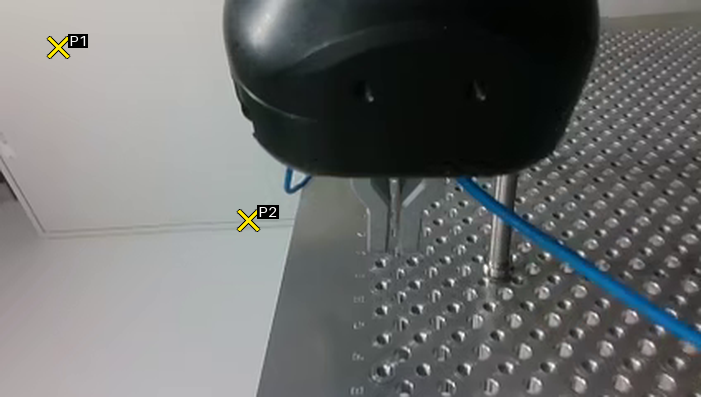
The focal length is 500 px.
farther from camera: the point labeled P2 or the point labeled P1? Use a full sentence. Of the point labeled P2 and the point labeled P1, the camera is farther from the point labeled P2.
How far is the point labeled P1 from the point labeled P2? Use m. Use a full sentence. Between the point labeled P1 and the point labeled P2, the distance is 0.633 m.
